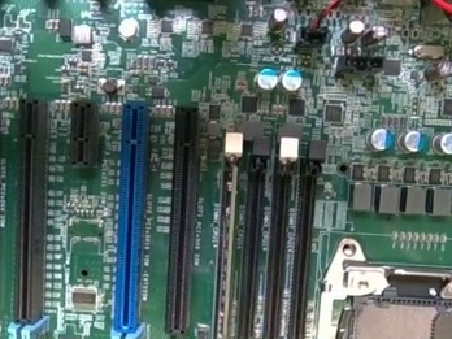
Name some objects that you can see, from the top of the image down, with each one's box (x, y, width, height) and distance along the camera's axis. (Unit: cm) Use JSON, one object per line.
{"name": "black expansion slot", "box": [14, 99, 34, 223], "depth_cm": 20.3}
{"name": "black expansion slot", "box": [69, 101, 30, 67], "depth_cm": 19.9}
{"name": "black expansion slot", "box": [165, 107, 34, 229], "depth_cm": 19.9}

